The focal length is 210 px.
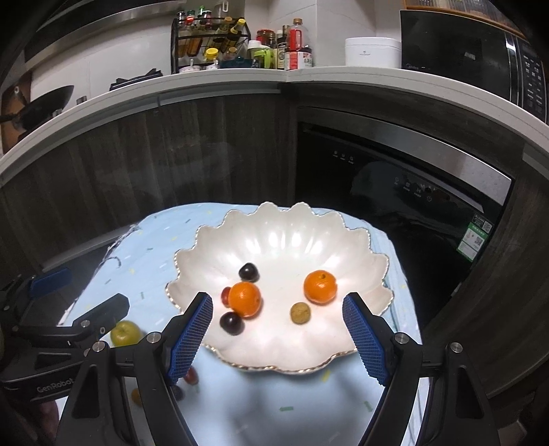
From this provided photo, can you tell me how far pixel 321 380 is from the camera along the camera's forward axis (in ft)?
0.634

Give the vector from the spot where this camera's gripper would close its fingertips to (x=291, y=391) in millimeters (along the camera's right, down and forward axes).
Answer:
(15, 133, 56)

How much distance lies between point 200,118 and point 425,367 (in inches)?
24.27

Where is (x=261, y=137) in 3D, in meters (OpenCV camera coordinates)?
(-0.049, -0.307, 0.604)

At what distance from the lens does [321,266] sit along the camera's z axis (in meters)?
0.327

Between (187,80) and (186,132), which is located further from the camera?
(186,132)

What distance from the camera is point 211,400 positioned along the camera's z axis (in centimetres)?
17.2

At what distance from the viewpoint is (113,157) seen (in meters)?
0.398

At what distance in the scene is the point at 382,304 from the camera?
205 mm

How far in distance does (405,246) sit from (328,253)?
0.733 ft

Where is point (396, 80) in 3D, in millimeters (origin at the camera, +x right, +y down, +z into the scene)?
(213, -279, 254)

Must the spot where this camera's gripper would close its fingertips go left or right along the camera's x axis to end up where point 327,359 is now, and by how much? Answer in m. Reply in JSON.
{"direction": "right", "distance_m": 0.045}

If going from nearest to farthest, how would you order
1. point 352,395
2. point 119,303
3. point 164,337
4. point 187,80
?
point 164,337, point 119,303, point 352,395, point 187,80

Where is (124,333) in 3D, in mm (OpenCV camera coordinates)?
(-188, 119, 189)

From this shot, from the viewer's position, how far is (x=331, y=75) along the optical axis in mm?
370

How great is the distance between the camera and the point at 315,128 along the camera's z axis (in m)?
0.536

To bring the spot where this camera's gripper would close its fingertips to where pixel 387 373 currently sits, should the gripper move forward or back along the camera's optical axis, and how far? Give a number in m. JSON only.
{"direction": "back", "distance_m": 0.070}

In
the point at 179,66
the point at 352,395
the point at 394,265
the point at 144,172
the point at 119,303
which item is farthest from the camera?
the point at 179,66

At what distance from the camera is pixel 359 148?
1.427 ft

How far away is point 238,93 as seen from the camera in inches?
19.08

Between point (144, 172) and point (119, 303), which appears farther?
point (144, 172)

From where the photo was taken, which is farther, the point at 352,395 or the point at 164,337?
the point at 352,395

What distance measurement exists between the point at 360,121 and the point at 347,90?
88 mm

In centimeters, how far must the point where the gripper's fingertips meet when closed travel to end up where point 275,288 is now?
17.6

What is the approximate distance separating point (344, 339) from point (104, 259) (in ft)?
1.497

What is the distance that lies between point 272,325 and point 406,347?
207 millimetres

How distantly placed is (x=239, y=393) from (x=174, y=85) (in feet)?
1.995
